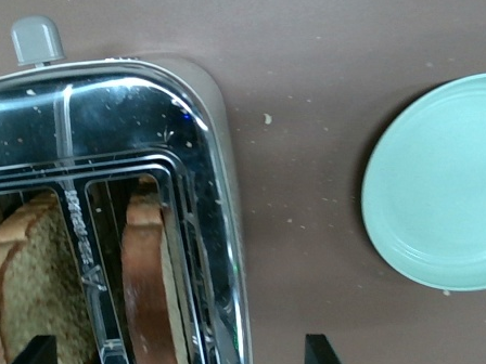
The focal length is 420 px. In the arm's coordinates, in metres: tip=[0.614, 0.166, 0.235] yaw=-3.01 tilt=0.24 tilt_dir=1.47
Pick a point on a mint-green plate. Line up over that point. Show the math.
Mint-green plate: pixel (457, 190)
Going straight down, the gripper lands at: (194, 269)
Gap right in the image: about 0.224 m
Gap up in the image: about -0.019 m (measured in the arm's xy plane; from this camera angle, the point appears above the landing spot)
Image right, in the arm's axes = (cos(yaw), sin(yaw)) = (cos(-3.01), sin(-3.01)) = (-0.991, -0.131)
Image up, in the arm's axes = (-sin(yaw), cos(yaw)) = (0.131, -0.991)
Move = gap right * image right + gap up * image up = 0.224 * (-0.991, -0.131) + (-0.019) * (0.131, -0.991) = (-0.224, -0.011) m
New position = tip + move = (0.614, 0.166) + (-0.224, -0.011) = (0.390, 0.155) m
Length of the move = sqrt((-0.224)^2 + (-0.011)^2) = 0.224 m
Lined up to begin with (within 0.02 m)? 0.224 >= 0.02, so no
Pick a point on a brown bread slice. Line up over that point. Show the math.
Brown bread slice: pixel (23, 293)
Going straight down, the gripper lands at: (194, 269)
Gap right in the image: about -0.083 m
Gap up in the image: about -0.004 m
Image right, in the arm's axes = (cos(yaw), sin(yaw)) = (cos(-3.01), sin(-3.01)) = (-0.991, -0.131)
Image up, in the arm's axes = (-sin(yaw), cos(yaw)) = (0.131, -0.991)
Move = gap right * image right + gap up * image up = -0.083 * (-0.991, -0.131) + (-0.004) * (0.131, -0.991) = (0.082, 0.015) m
New position = tip + move = (0.614, 0.166) + (0.082, 0.015) = (0.696, 0.181) m
Length of the move = sqrt(0.082^2 + 0.015^2) = 0.083 m
Lined up to begin with (within 0.02 m)? 0.083 >= 0.02, so no
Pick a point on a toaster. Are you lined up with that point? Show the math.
Toaster: pixel (76, 131)
Going straight down, the gripper lands at: (194, 269)
Gap right in the image: about -0.054 m
Gap up in the image: about 0.073 m
Image right, in the arm's axes = (cos(yaw), sin(yaw)) = (cos(-3.01), sin(-3.01)) = (-0.991, -0.131)
Image up, in the arm's axes = (-sin(yaw), cos(yaw)) = (0.131, -0.991)
Move = gap right * image right + gap up * image up = -0.054 * (-0.991, -0.131) + 0.073 * (0.131, -0.991) = (0.063, -0.065) m
New position = tip + move = (0.614, 0.166) + (0.063, -0.065) = (0.677, 0.101) m
Length of the move = sqrt(0.063^2 + (-0.065)^2) = 0.091 m
Lined up (within 0.02 m)? 0.091 >= 0.02, so no
